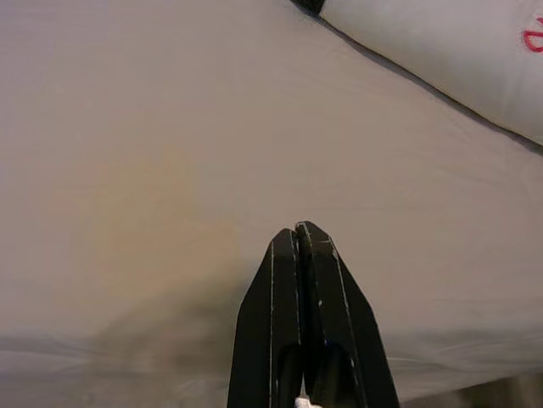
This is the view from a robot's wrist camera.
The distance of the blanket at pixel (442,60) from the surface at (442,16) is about 36mm.
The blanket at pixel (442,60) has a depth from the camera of 320mm.
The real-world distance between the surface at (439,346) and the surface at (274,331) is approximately 223mm.
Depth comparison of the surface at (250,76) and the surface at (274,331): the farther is the surface at (250,76).
